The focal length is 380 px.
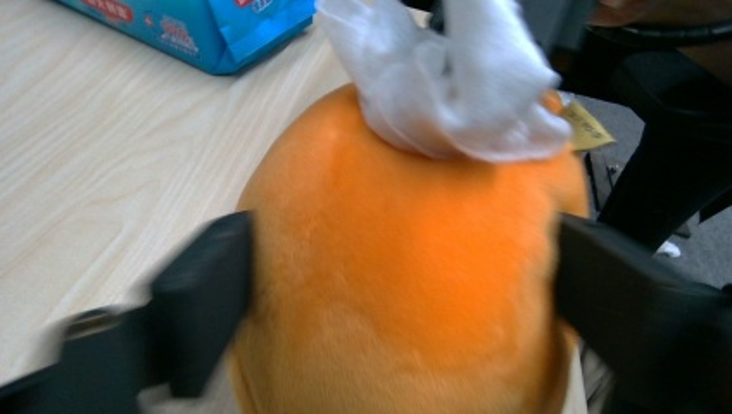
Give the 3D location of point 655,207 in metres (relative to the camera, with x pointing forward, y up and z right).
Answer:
(0.363, 0.000, 0.283)

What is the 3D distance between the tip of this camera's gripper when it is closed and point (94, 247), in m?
0.151

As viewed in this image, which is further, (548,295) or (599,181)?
(599,181)

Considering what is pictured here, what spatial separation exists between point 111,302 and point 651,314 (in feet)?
0.613

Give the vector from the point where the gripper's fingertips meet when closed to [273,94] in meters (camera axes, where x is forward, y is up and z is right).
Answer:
(0.154, 0.089, -0.076)

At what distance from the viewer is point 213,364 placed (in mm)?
68

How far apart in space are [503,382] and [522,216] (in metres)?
0.034

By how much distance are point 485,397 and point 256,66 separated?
278 millimetres

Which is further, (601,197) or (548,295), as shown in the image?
(601,197)

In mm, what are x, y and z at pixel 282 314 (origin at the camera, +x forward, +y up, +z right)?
(81, -23, -18)

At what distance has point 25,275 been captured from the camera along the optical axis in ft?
0.533

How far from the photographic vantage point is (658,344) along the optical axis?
0.201 ft

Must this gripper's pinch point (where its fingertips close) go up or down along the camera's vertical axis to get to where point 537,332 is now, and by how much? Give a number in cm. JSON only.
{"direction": "down", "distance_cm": 1.9}

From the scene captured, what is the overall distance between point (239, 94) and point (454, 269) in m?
0.235

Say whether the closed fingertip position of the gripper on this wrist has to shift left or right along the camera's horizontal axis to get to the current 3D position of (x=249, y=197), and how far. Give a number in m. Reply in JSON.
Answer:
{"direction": "left", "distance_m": 0.039}

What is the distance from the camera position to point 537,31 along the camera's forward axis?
0.283 feet

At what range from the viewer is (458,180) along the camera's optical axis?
8.9 cm

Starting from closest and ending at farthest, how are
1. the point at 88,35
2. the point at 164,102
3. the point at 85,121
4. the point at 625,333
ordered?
the point at 625,333, the point at 85,121, the point at 164,102, the point at 88,35

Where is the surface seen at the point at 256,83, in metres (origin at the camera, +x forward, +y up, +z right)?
(0.272, 0.090, -0.080)

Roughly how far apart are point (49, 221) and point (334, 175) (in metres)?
0.173

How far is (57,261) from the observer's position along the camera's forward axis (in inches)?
6.62

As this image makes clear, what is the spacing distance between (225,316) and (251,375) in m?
0.022

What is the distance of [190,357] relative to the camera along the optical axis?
6.1 centimetres

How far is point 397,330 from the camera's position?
0.237 feet

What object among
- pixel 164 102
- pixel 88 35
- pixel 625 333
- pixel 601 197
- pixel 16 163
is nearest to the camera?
pixel 625 333

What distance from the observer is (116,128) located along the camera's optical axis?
22.4cm

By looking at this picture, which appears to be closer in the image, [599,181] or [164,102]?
[164,102]
